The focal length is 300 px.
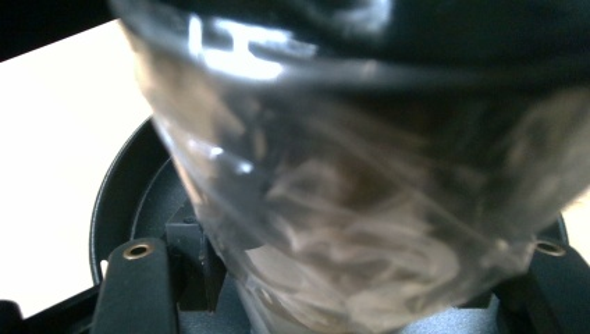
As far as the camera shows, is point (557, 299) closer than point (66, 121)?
Yes

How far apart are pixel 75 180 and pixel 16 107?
139mm

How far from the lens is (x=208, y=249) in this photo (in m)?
0.07

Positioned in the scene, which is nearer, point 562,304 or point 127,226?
point 562,304

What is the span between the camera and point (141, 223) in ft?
0.66

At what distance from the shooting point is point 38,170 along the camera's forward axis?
23.6cm

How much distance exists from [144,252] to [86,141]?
245 millimetres

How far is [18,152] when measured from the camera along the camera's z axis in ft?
0.82

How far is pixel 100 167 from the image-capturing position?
0.775 ft

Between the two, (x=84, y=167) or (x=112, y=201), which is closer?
(x=112, y=201)

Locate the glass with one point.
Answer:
[348, 194]

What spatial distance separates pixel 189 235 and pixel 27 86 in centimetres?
36.7

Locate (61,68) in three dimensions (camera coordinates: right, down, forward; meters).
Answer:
(-0.263, -0.111, 0.340)

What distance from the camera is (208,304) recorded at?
0.238ft

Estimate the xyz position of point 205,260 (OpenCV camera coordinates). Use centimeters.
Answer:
(-2.1, 2.3, 7.2)

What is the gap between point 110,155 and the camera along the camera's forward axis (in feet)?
0.80

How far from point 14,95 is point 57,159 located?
0.13 meters

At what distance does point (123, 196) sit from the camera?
0.661ft
